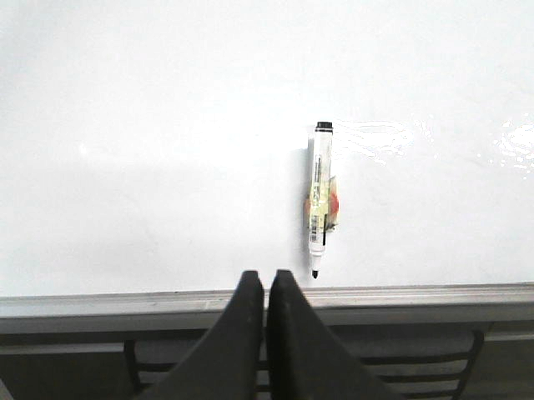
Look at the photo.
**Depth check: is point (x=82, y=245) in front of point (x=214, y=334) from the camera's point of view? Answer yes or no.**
No.

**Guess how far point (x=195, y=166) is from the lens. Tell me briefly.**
Measured from the camera, point (x=195, y=166) is 36.4cm away.

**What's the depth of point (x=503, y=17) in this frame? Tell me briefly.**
Point (x=503, y=17) is at a depth of 36.4cm.

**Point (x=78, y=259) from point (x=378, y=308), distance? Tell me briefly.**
The distance from point (x=78, y=259) to point (x=378, y=308) is 27.4cm.

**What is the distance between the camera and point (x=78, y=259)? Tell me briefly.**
The range from the camera to point (x=78, y=259) is 36.6cm.

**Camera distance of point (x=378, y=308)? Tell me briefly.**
In camera coordinates, point (x=378, y=308) has a depth of 38.1cm.

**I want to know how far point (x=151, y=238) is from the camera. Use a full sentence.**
The distance between the camera and point (x=151, y=238) comes out to 36.7cm.

